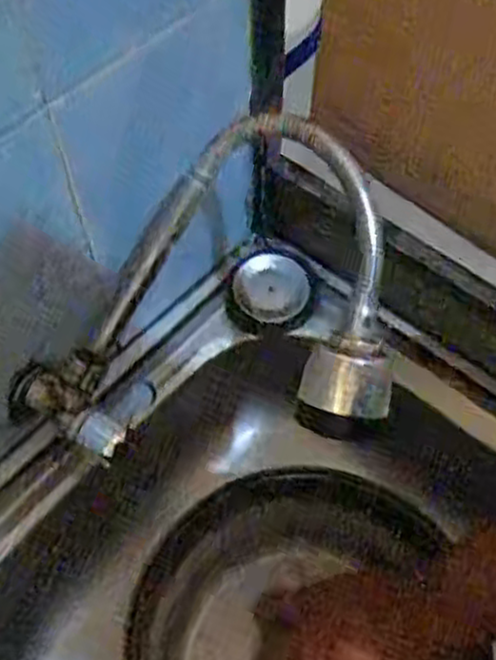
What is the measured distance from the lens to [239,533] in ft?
1.92

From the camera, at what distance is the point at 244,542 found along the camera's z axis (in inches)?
23.07

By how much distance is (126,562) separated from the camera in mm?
668

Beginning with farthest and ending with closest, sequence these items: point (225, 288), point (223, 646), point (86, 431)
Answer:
point (225, 288)
point (223, 646)
point (86, 431)

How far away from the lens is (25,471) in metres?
0.55

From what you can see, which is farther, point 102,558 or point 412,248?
point 102,558

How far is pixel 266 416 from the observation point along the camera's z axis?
0.69 m

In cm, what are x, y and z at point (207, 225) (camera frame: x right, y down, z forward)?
(-3.2, -8.1, 59.3)

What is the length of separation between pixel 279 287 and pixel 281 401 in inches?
4.42

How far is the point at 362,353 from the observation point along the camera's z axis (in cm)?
40.9

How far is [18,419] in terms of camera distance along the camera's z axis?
0.55 metres

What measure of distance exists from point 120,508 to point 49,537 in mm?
63

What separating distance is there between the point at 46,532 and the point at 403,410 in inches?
12.25

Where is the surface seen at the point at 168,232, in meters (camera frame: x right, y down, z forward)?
(-0.048, -0.060, 0.467)

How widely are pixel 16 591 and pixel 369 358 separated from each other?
382 mm

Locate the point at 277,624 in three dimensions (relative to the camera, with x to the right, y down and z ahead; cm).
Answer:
(2.2, 21.7, 57.7)

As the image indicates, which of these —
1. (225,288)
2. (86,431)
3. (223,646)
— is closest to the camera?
(86,431)

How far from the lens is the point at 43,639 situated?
622 mm

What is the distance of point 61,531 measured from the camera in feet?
2.15

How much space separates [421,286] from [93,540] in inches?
13.62

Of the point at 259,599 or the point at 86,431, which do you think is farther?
the point at 259,599

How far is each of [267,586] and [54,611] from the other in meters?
0.18
